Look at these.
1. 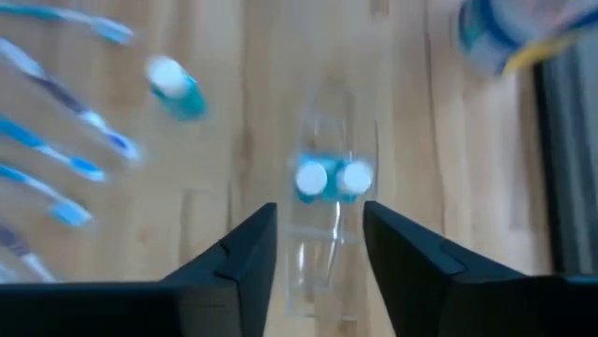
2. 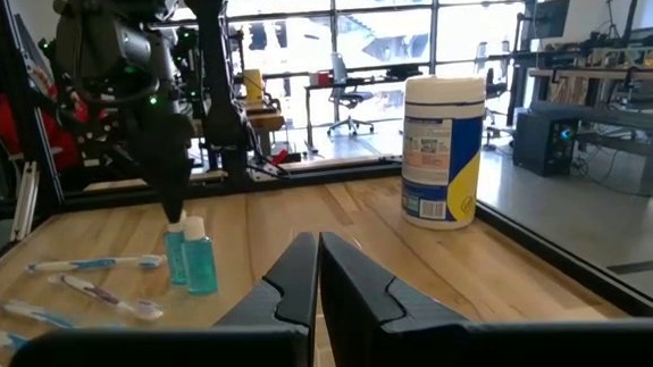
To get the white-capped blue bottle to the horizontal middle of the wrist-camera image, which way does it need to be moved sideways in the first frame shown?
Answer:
right
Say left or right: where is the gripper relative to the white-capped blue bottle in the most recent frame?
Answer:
right
